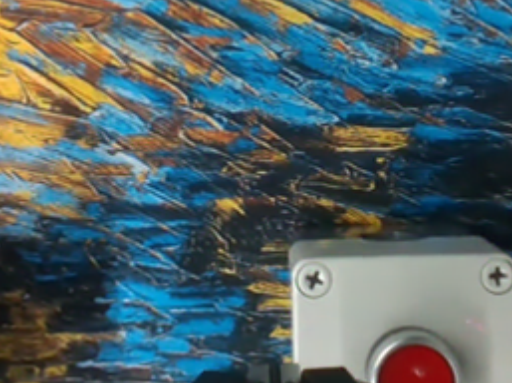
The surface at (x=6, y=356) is 0.000 m above the table.
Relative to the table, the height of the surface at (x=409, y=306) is 0.082 m.
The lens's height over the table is 0.371 m.
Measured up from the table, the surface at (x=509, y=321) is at 0.082 m.
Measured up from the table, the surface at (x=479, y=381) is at 0.083 m.
